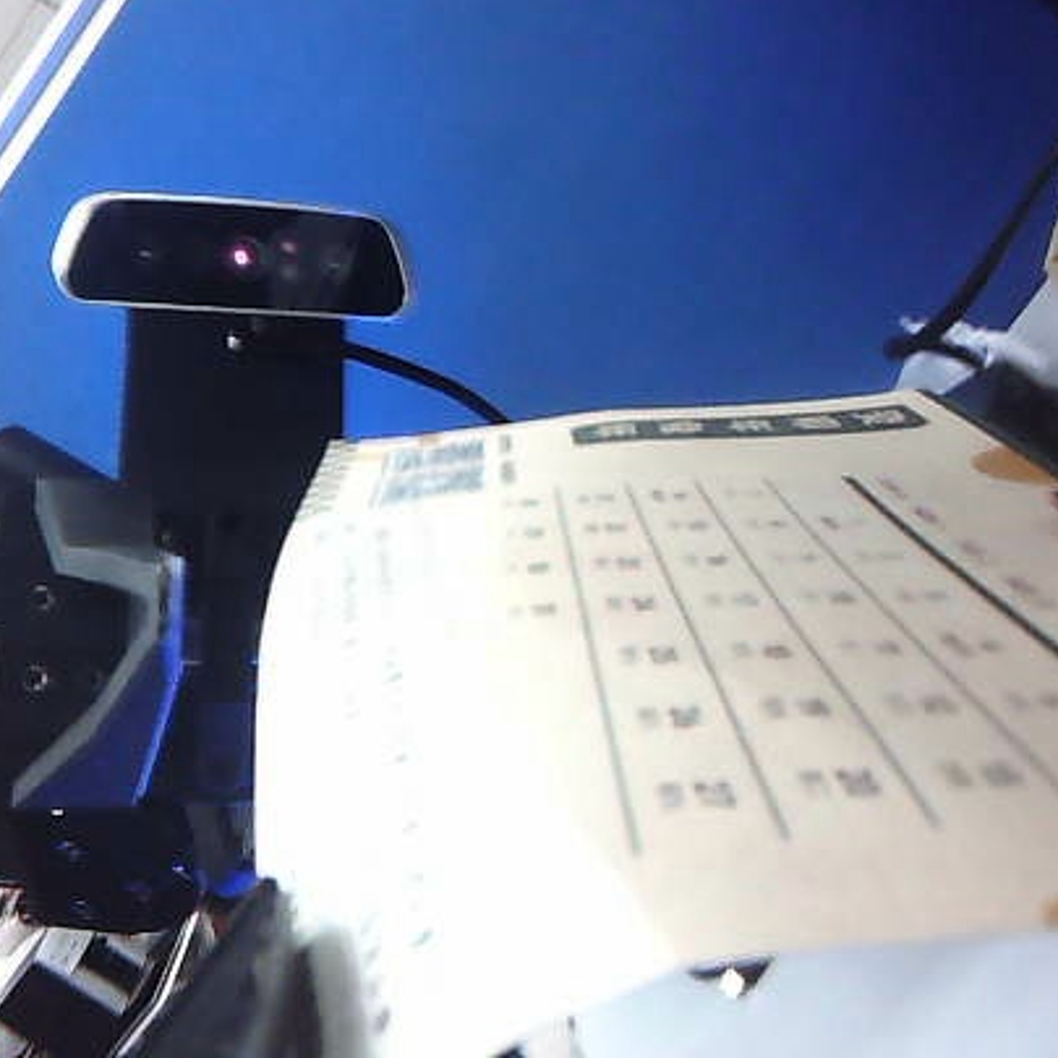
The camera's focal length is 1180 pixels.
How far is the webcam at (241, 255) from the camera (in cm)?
24.8
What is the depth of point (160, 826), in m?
0.327
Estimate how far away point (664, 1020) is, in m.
0.481
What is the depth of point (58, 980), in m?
3.302
